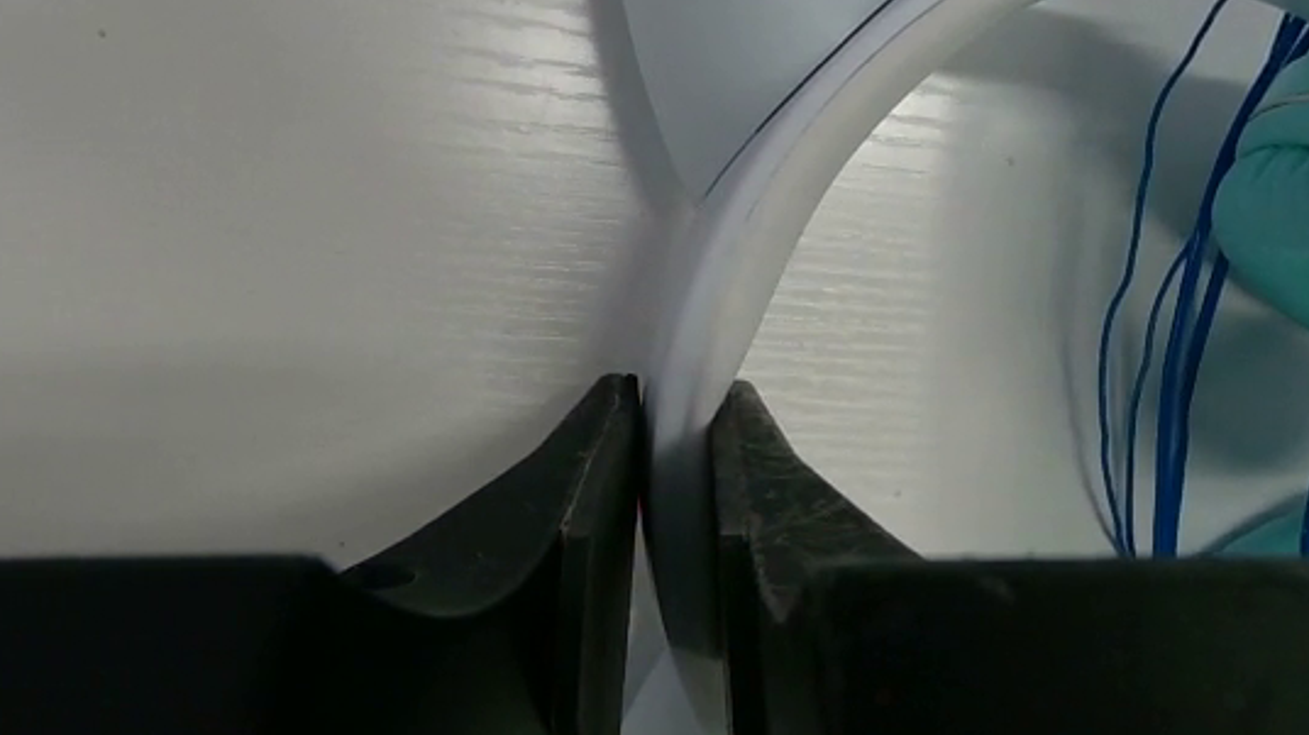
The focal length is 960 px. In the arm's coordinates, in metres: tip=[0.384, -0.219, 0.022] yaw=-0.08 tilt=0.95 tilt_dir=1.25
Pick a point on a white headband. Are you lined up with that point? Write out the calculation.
White headband: at (755, 218)
Where the gripper would land, going straight down: (662, 392)
Offset right in the image ≈ 0.002 m
Offset up in the image ≈ 0.024 m
Image right, in the arm's axes = (cos(yaw), sin(yaw)) = (cos(-0.08), sin(-0.08)) = (0.997, -0.080)
Image up, in the arm's axes = (-sin(yaw), cos(yaw)) = (0.080, 0.997)
Move = offset right · image right + offset up · image up = 0.002 · (0.997, -0.080) + 0.024 · (0.080, 0.997) = (0.004, 0.024) m
Goal = tip + move = (0.384, -0.219) + (0.004, 0.024) = (0.388, -0.195) m
Distance to move = √(0.004² + 0.024²) = 0.024 m
Lined up (within 0.02 m)? 0.024 ≥ 0.02, so no
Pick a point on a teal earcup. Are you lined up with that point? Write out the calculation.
Teal earcup: at (1288, 211)
Where the gripper would land, going straight down: (662, 392)
Offset right in the image ≈ 0.082 m
Offset up in the image ≈ 0.027 m
Image right, in the arm's axes = (cos(yaw), sin(yaw)) = (cos(-0.08), sin(-0.08)) = (0.997, -0.080)
Image up, in the arm's axes = (-sin(yaw), cos(yaw)) = (0.080, 0.997)
Move = offset right · image right + offset up · image up = 0.082 · (0.997, -0.080) + 0.027 · (0.080, 0.997) = (0.084, 0.020) m
Goal = tip + move = (0.384, -0.219) + (0.084, 0.020) = (0.468, -0.199) m
Distance to move = √(0.084² + 0.020²) = 0.086 m
Lined up (within 0.02 m)? 0.086 ≥ 0.02, so no
